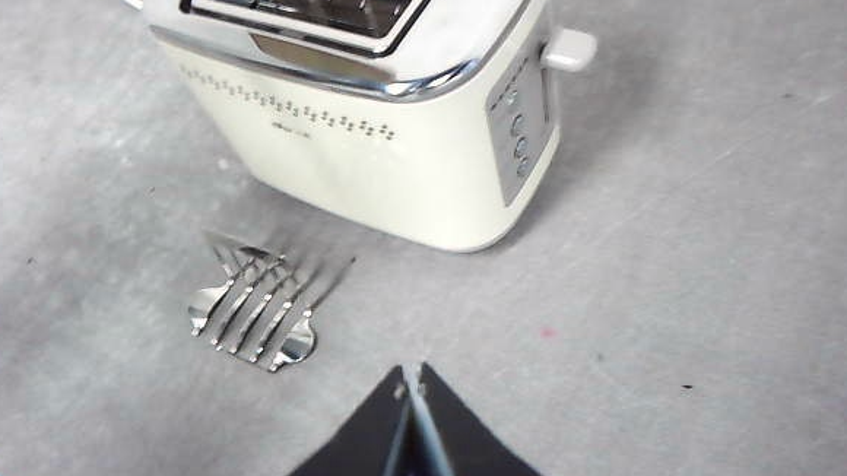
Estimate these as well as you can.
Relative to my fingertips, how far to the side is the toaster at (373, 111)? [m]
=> 0.021 meters left
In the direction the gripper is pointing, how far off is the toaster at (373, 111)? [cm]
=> 25.2 centimeters
